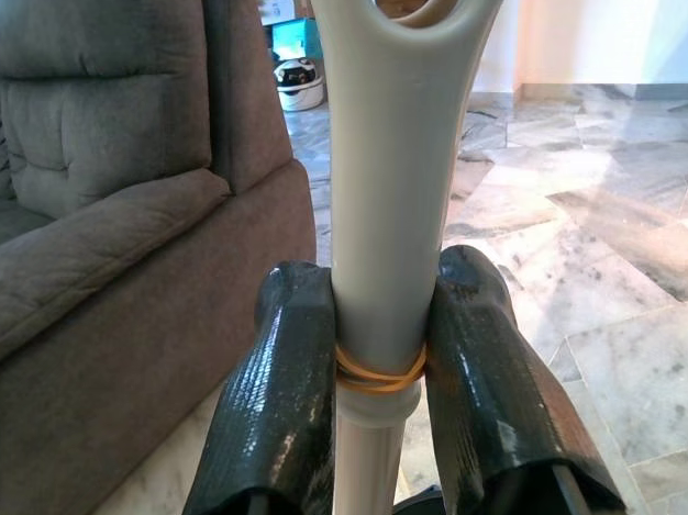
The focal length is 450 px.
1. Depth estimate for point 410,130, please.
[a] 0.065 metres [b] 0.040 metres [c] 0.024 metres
a
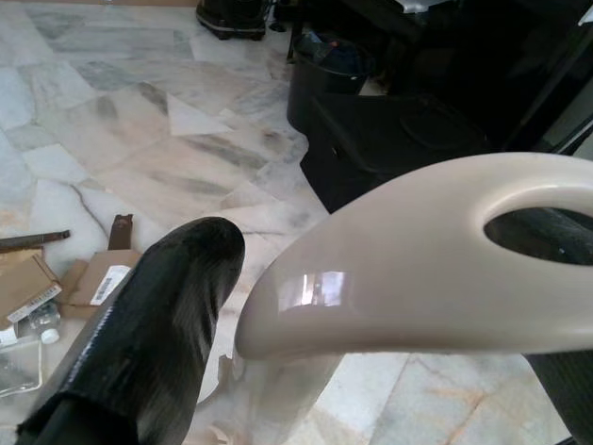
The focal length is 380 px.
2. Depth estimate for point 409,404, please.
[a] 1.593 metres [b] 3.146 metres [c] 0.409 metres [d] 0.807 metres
d
